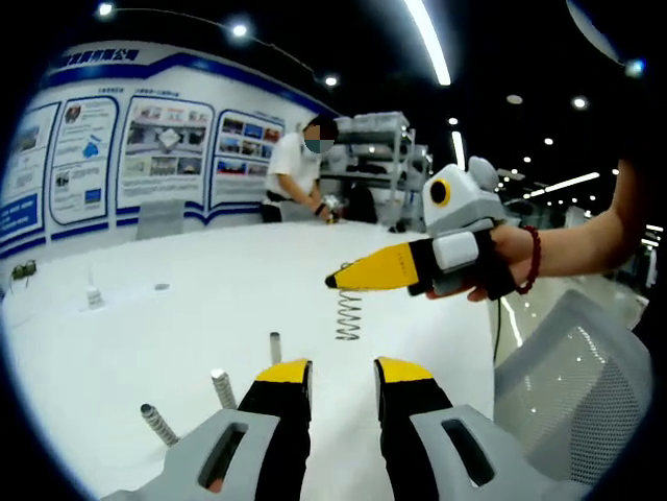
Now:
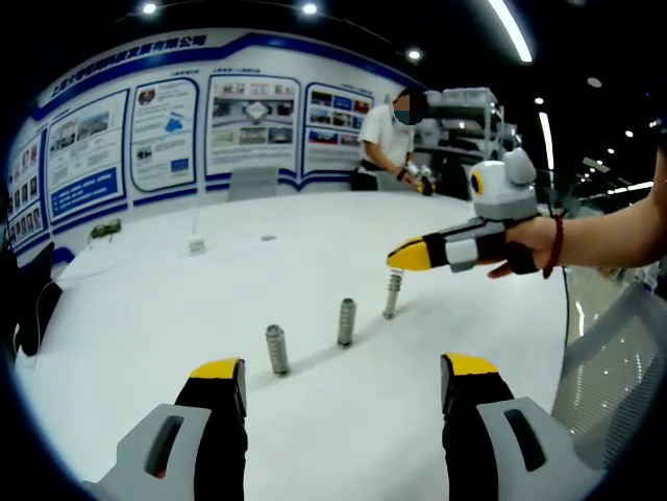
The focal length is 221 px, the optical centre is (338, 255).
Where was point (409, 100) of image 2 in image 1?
[319, 128]
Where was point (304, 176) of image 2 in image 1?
[212, 209]
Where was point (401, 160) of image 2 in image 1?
[309, 188]
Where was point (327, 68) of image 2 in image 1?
[243, 94]
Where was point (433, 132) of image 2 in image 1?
[340, 158]
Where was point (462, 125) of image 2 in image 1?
[372, 150]
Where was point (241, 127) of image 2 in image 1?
[152, 156]
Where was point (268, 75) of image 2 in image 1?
[185, 100]
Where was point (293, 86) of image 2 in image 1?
[207, 112]
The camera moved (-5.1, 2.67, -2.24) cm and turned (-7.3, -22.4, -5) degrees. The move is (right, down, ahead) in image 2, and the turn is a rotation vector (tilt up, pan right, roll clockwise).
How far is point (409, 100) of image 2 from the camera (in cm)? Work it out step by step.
In image 1: (319, 128)
Lens distortion: too large to triangulate
Estimated depth: about 120.7 cm
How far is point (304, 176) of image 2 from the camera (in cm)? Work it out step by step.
In image 1: (212, 209)
Lens distortion: too large to triangulate
Estimated depth: about 232.4 cm
